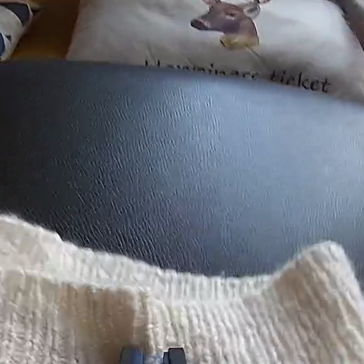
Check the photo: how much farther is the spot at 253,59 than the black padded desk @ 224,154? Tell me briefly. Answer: Just about 315mm.
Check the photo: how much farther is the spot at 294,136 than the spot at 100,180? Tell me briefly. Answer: Just about 50mm.
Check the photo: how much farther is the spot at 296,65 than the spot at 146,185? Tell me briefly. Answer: Just about 344mm.
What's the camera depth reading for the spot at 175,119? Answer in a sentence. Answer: I'd say 243mm.
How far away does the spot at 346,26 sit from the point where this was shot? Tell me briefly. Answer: 607mm or so.
